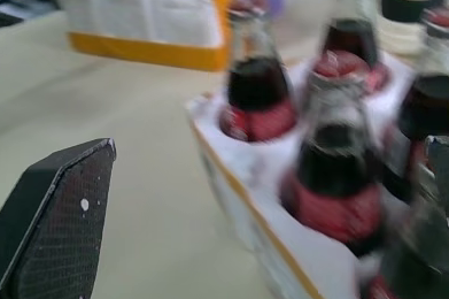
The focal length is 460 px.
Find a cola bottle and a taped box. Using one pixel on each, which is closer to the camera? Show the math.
Cola bottle: at (260, 113), depth ≈ 30.6 cm
Taped box: at (314, 274), depth ≈ 21.9 cm
Compare the depths: 21.9 < 30.6
Closer: taped box
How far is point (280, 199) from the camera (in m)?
0.266
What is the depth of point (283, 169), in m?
0.284
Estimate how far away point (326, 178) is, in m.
0.238
